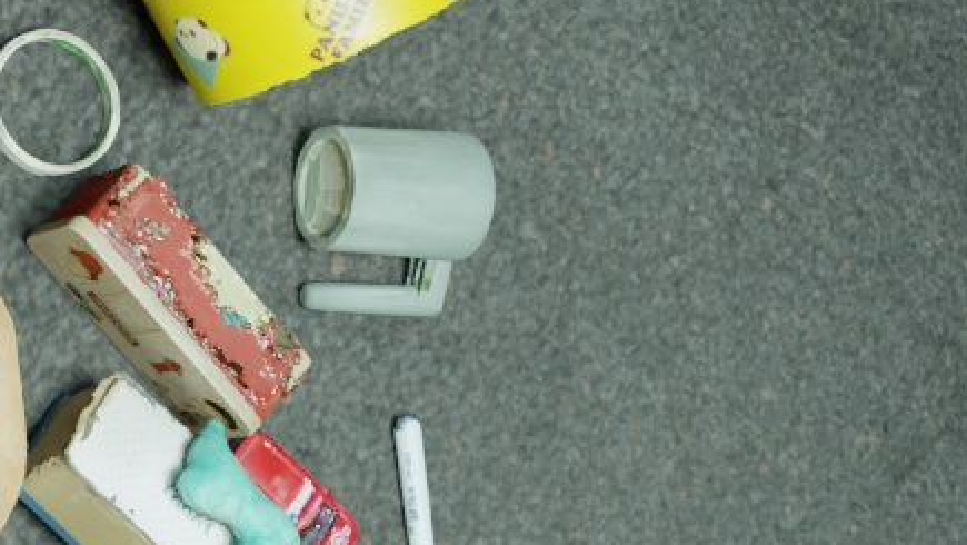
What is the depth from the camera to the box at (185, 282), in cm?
121.3
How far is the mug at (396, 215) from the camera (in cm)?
130.3
